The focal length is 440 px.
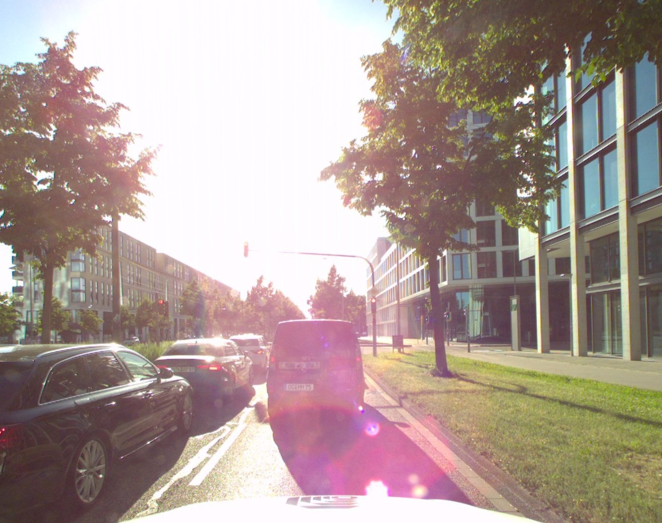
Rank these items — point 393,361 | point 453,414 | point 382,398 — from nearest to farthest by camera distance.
point 453,414
point 382,398
point 393,361

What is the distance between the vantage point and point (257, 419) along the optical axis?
7343 millimetres

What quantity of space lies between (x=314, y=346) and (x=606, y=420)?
4698mm

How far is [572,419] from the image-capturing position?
21.3ft

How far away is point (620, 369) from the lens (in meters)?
16.4

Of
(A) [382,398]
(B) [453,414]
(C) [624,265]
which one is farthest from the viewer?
(C) [624,265]

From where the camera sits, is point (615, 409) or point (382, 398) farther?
point (382, 398)

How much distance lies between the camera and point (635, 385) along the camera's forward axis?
465 inches

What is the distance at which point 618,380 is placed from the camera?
43.4 ft

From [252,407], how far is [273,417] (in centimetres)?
136

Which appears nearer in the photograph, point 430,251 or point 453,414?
point 453,414

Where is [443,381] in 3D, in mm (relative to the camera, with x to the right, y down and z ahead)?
(3035, 3217, 11576)

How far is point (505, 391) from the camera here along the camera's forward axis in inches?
384

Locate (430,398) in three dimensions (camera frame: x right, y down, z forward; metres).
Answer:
(2.02, 2.74, 8.62)

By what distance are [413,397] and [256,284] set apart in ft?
204

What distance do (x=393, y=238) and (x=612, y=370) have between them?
9.45 m

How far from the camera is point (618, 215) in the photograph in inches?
886

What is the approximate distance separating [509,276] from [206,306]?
145ft

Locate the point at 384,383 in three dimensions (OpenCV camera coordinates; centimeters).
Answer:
(145, 332, 1174)

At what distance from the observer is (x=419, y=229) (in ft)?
44.9

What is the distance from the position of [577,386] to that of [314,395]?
317 inches

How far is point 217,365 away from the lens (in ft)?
29.3

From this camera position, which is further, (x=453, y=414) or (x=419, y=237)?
(x=419, y=237)
